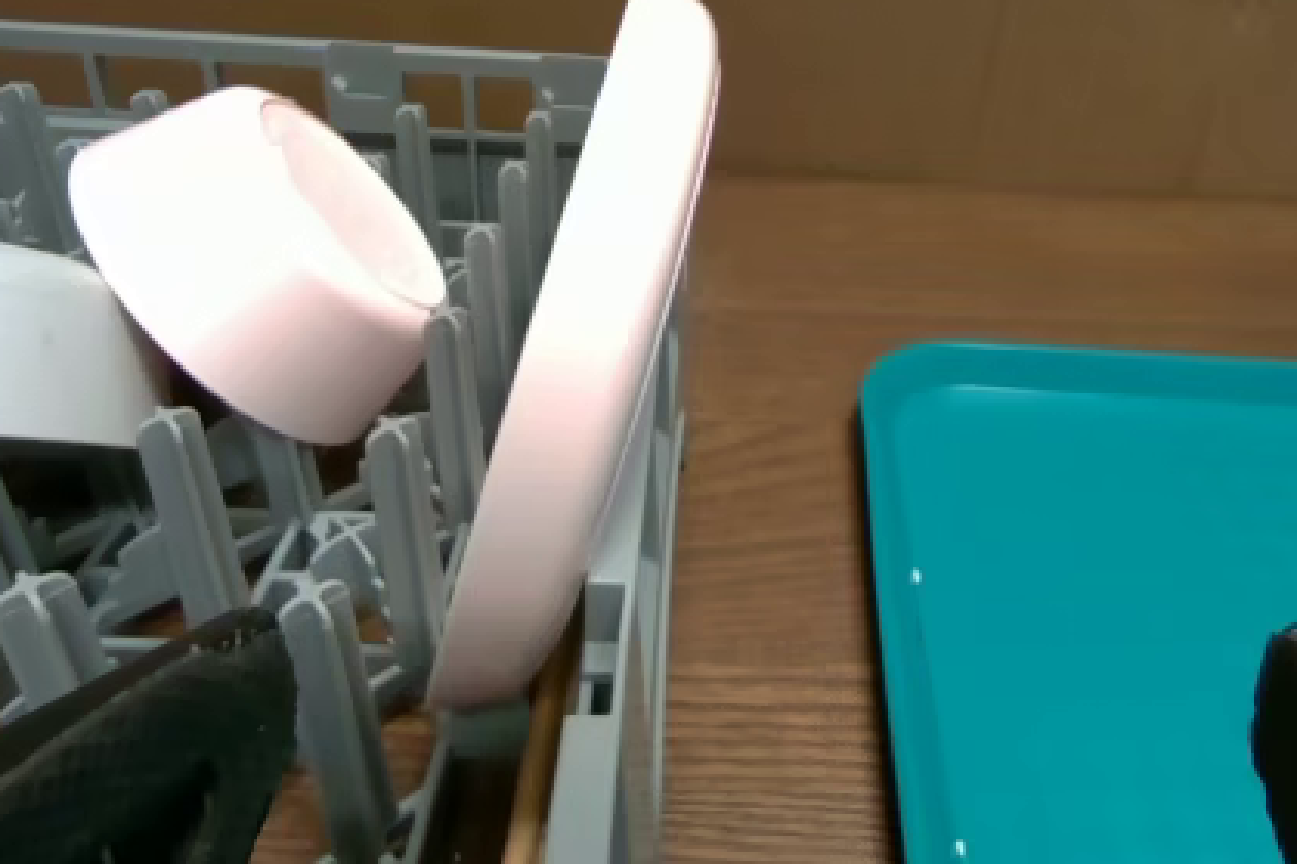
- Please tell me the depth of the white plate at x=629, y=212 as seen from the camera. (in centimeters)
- 17.7 centimeters
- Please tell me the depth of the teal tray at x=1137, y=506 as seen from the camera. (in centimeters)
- 37.3 centimeters
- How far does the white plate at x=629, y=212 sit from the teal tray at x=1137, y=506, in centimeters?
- 26.8 centimeters
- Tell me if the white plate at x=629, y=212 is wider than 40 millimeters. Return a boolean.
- false
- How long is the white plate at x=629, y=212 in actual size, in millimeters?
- 139 millimeters
